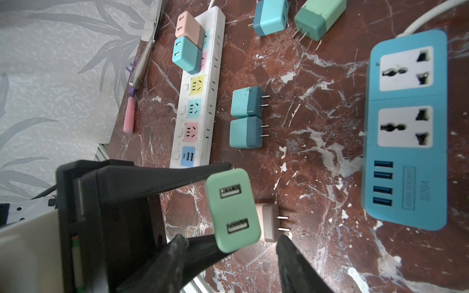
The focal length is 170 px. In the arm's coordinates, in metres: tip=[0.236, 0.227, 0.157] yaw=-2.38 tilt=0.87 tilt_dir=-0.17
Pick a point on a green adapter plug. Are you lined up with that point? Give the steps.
Green adapter plug: at (232, 204)
Spot straight below the gripper: (229, 241)
Offset right in the image ≈ 0.005 m
Offset up in the image ≈ 0.020 m
Image right, in the arm's axes = (cos(yaw), sin(yaw)) = (cos(-2.38), sin(-2.38)) = (-0.724, -0.690)
Image up, in the arm's axes = (-sin(yaw), cos(yaw)) = (0.690, -0.724)
Move = offset right × image right + offset up × image up = 0.005 × (-0.724, -0.690) + 0.020 × (0.690, -0.724) = (0.010, -0.018) m
New position = tip + move = (0.236, 0.227) + (0.010, -0.018) = (0.246, 0.209) m
Distance to move = √(0.010² + (-0.018)²) = 0.021 m
Lined up (within 0.02 m)? 0.021 ≥ 0.02, so no
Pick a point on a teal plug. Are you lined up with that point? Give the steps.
Teal plug: at (186, 52)
Spot straight below the gripper: (229, 241)
Offset right in the image ≈ -0.146 m
Offset up in the image ≈ 0.237 m
Image right, in the arm's axes = (cos(yaw), sin(yaw)) = (cos(-2.38), sin(-2.38)) = (-0.724, -0.690)
Image up, in the arm's axes = (-sin(yaw), cos(yaw)) = (0.690, -0.724)
Move = offset right × image right + offset up × image up = -0.146 × (-0.724, -0.690) + 0.237 × (0.690, -0.724) = (0.269, -0.071) m
New position = tip + move = (0.236, 0.227) + (0.269, -0.071) = (0.505, 0.156) m
Distance to move = √(0.269² + (-0.071)²) = 0.278 m
Lined up (within 0.02 m)? 0.278 ≥ 0.02, so no
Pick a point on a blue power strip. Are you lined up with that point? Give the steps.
Blue power strip: at (404, 195)
Spot straight below the gripper: (229, 241)
Offset right in the image ≈ 0.097 m
Offset up in the image ≈ 0.022 m
Image right, in the arm's axes = (cos(yaw), sin(yaw)) = (cos(-2.38), sin(-2.38)) = (-0.724, -0.690)
Image up, in the arm's axes = (-sin(yaw), cos(yaw)) = (0.690, -0.724)
Move = offset right × image right + offset up × image up = 0.097 × (-0.724, -0.690) + 0.022 × (0.690, -0.724) = (-0.055, -0.083) m
New position = tip + move = (0.236, 0.227) + (-0.055, -0.083) = (0.181, 0.144) m
Distance to move = √((-0.055)² + (-0.083)²) = 0.100 m
Lined up (within 0.02 m)? 0.100 ≥ 0.02, so no
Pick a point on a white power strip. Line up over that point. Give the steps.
White power strip: at (199, 84)
Spot straight below the gripper: (229, 241)
Offset right in the image ≈ -0.150 m
Offset up in the image ≈ 0.199 m
Image right, in the arm's axes = (cos(yaw), sin(yaw)) = (cos(-2.38), sin(-2.38)) = (-0.724, -0.690)
Image up, in the arm's axes = (-sin(yaw), cos(yaw)) = (0.690, -0.724)
Move = offset right × image right + offset up × image up = -0.150 × (-0.724, -0.690) + 0.199 × (0.690, -0.724) = (0.246, -0.041) m
New position = tip + move = (0.236, 0.227) + (0.246, -0.041) = (0.482, 0.186) m
Distance to move = √(0.246² + (-0.041)²) = 0.249 m
Already lined up (within 0.02 m)? 0.249 ≥ 0.02, so no
